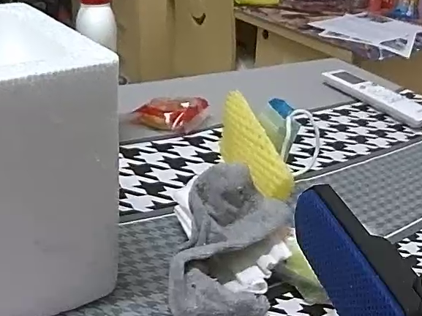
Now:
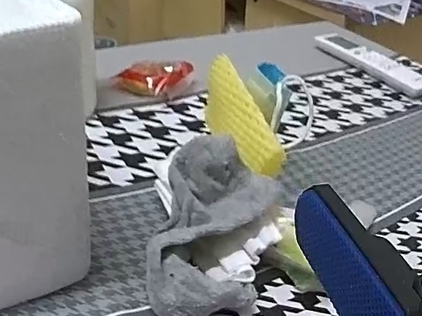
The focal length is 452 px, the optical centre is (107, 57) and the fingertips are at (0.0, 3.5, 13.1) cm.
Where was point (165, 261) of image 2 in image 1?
[188, 273]
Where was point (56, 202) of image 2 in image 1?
[91, 220]
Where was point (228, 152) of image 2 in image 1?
[242, 178]
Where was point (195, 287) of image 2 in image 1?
[214, 296]
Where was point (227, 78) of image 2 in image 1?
[240, 112]
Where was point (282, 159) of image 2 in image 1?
[291, 186]
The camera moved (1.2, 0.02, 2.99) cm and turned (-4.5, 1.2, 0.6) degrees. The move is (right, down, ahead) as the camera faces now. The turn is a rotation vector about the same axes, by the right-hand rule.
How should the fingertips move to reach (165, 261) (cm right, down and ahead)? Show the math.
In image 1: (188, 273)
Lens distortion: too large to triangulate
Depth ≈ 20.6 cm
Right of the camera ≈ 2.9 cm
Down from the camera ≈ 10.0 cm
Offset = (right, down, depth) - fingertips = (2.9, 10.0, 20.6) - (0.0, 3.5, 13.1) = (2.9, 6.5, 7.5) cm
Would the fingertips close on that exact spot? no
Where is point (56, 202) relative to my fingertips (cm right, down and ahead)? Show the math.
In image 1: (91, 220)
Lens distortion: small
Without the rotation = (91, 220) rotated by (4.5, -1.2, -0.6) degrees = (84, 181)
Shift in x = 84 - 56 = 28 px
Pixels from centre = 84 - 107 = -23 px
Depth = (focal length * move right - pixels from centre * move ahead) / shift = (452 * 1.2 - (-23) * 2.99) / 28 = (542.4 - (-68.77)) / 28 = 611.17 / 28 = 21.8 cm
Right of the camera ≈ -2.5 cm
Down from the camera ≈ 7.3 cm
Offset = (right, down, depth) - fingertips = (-2.5, 7.3, 21.8) - (0.0, 3.5, 13.1) = (-2.5, 3.8, 8.7) cm
Would the fingertips close on that exact spot? no
